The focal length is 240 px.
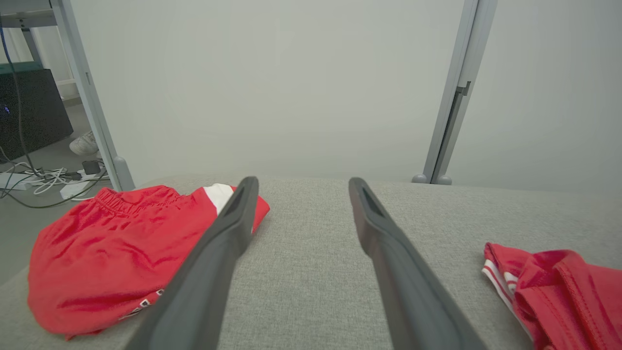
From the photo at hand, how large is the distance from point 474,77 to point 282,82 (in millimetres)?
481

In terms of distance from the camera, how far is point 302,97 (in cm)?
64.2

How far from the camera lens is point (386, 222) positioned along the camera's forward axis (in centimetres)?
7.9

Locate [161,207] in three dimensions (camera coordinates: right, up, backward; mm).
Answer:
(-188, -48, -298)

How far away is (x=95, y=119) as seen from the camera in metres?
0.76

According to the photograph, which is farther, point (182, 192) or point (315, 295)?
point (182, 192)

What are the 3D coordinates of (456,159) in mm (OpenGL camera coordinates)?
(419, 27, -673)

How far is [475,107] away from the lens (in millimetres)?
602

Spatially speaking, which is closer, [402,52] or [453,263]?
[453,263]

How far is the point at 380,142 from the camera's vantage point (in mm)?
672

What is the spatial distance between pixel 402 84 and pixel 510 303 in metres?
0.52

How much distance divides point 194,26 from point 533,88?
86.3cm

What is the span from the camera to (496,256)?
22.4cm

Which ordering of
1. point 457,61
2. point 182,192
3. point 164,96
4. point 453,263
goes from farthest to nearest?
point 164,96
point 457,61
point 182,192
point 453,263

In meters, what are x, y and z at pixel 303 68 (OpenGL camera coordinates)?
(-0.017, 0.258, -0.608)

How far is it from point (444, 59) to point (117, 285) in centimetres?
70.5

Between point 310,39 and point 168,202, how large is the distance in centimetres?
48.6

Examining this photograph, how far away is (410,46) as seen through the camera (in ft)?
1.82

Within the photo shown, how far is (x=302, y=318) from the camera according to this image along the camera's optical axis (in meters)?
0.20

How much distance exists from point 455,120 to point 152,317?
0.73 m

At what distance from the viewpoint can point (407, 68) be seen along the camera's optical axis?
578 mm

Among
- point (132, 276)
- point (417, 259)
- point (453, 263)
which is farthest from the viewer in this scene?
point (453, 263)

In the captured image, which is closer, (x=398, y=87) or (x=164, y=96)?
(x=398, y=87)
